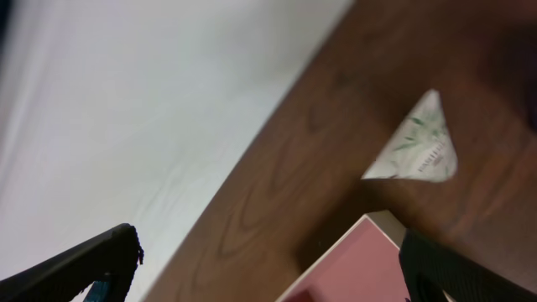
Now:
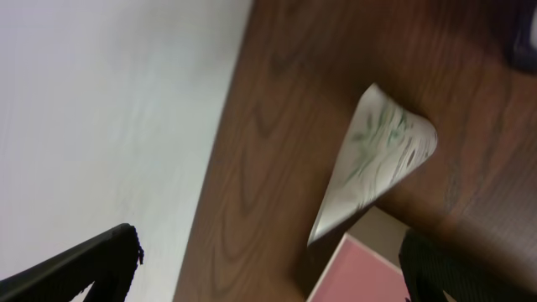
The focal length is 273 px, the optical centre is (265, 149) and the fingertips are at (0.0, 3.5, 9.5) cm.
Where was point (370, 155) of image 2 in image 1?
[416, 140]
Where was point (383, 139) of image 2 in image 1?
[428, 132]
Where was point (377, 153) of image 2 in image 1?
[421, 141]
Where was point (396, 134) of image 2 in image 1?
[436, 133]
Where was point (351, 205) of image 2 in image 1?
[391, 170]
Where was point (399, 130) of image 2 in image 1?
[439, 131]
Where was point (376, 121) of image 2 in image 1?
[429, 115]
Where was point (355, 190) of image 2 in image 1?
[398, 159]
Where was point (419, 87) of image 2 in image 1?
[453, 125]
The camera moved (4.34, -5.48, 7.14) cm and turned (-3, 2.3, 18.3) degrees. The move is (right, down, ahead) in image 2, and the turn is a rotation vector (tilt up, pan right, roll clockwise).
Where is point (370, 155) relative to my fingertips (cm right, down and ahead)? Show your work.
In image 1: (416, 140)
Lens distortion: small
Corrected for the turn = (416, 140) rotated by (3, -2.3, -18.3) degrees = (391, 82)
Parallax in y = 82 − 155 = -73 px
Pixels from centre = 82 − 149 = -67 px
Depth = (focal length × move down − pixels from centre × move ahead) ÷ parallax = (273 × (-5.48) − (-67) × 7.14) ÷ (-73) = (-1496.04 − (-478.38)) ÷ (-73) = -1017.66 ÷ (-73) = 13.9 cm
Right of the camera = (x − centre x) × depth ÷ focal length = (370 − 265) × 13.9 ÷ 273 = 5.3 cm
Down from the camera = (y − centre y) × depth ÷ focal length = (155 − 149) × 13.9 ÷ 273 = 0.3 cm
From the fingertips = (right, down, depth) − fingertips = (5.3, 0.3, 13.9) − (0.0, 3.5, 9.5) = (5.3, -3.2, 4.4) cm
If I closed now, would that point be between the fingertips? no
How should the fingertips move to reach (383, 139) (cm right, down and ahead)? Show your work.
In image 1: (428, 132)
Lens distortion: small
Corrected for the turn = (428, 132) rotated by (3, -2.3, -18.3) degrees = (400, 70)
Parallax in y = 70 − 139 = -69 px
Pixels from centre = 70 − 149 = -79 px
Depth = (focal length × move down − pixels from centre × move ahead) ÷ parallax = (273 × (-5.48) − (-79) × 7.14) ÷ (-69) = (-1496.04 − (-564.06)) ÷ (-69) = -931.98 ÷ (-69) = 13.5 cm
Right of the camera = (x − centre x) × depth ÷ focal length = (383 − 265) × 13.5 ÷ 273 = 5.8 cm
Down from the camera = (y − centre y) × depth ÷ focal length = (139 − 149) × 13.5 ÷ 273 = -0.5 cm
From the fingertips = (right, down, depth) − fingertips = (5.8, -0.5, 13.5) − (0.0, 3.5, 9.5) = (5.8, -4.0, 4.0) cm
If I closed now, would that point be between the fingertips? no
